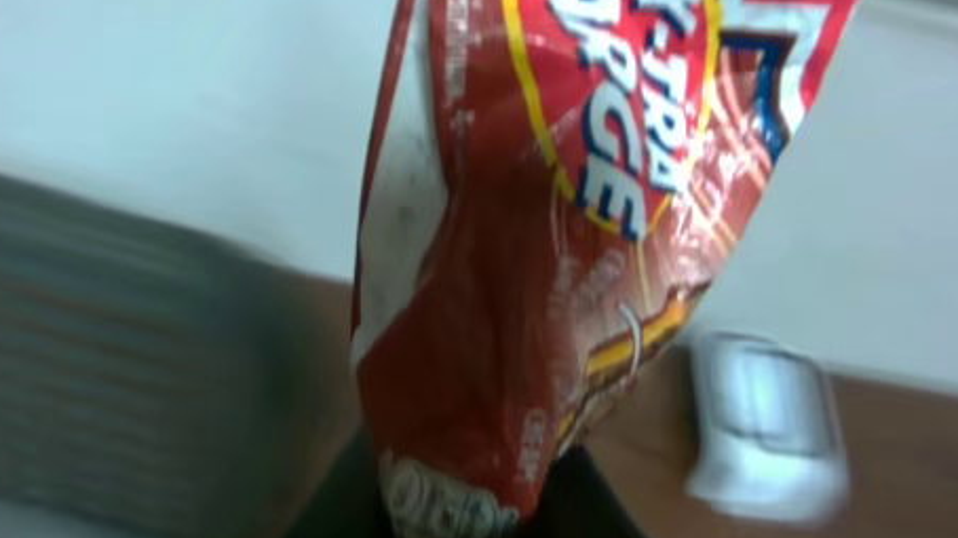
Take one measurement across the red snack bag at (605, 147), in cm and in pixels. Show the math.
Actual size ≈ 4.5 cm
Edge pixels: (389, 48), (751, 214)
Size in pixels = √((751 − 389)² + (214 − 48)²) = 398 px
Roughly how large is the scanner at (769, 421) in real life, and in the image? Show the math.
Actual size ≈ 13.7 cm
Edge pixels: (767, 519), (772, 342)
Size in pixels = √((772 − 767)² + (519 − 342)²) = 177 px
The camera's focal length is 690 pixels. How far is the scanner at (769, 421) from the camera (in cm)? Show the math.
Depth = focal length × actual size ÷ size in pixels = 690 × 13.7 ÷ 177 = 53.4 cm
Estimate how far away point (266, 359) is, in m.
0.56
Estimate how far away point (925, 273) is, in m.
0.58
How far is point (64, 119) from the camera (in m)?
0.53
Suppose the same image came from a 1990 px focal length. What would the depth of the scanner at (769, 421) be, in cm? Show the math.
Depth = focal length × actual size ÷ size in pixels = 1990 × 13.7 ÷ 177 = 154.0 cm
